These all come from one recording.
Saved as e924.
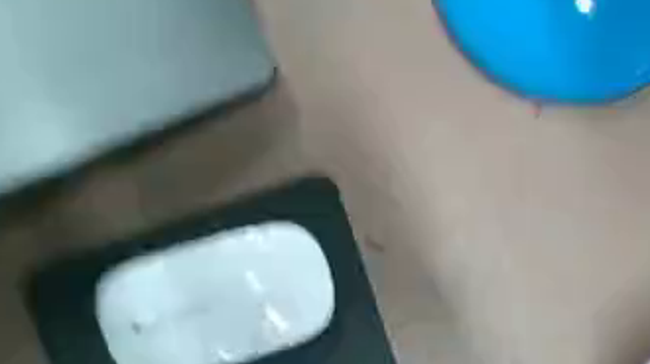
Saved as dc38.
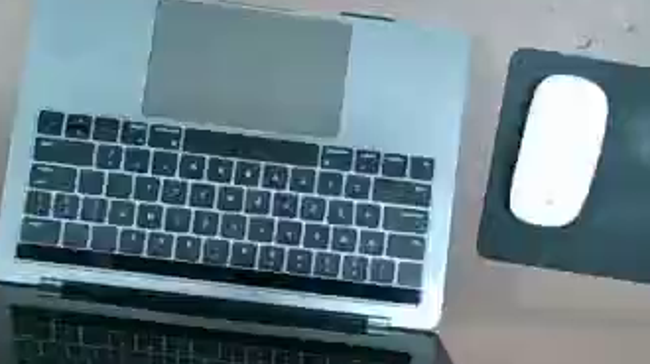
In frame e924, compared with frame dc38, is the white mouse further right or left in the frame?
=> left
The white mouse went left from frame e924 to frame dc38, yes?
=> no
